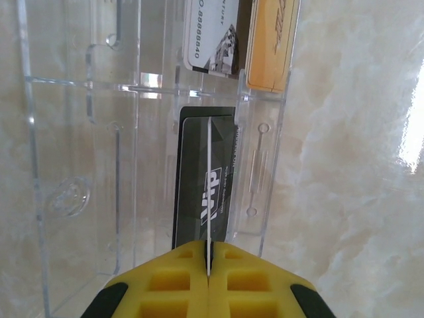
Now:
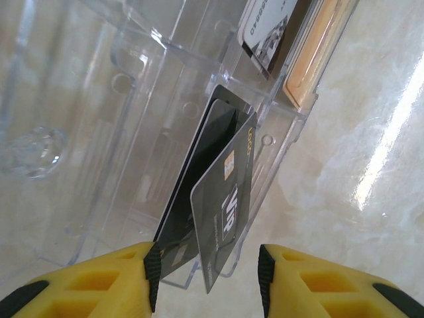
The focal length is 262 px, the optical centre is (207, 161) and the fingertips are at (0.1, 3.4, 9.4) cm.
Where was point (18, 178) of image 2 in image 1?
[61, 219]
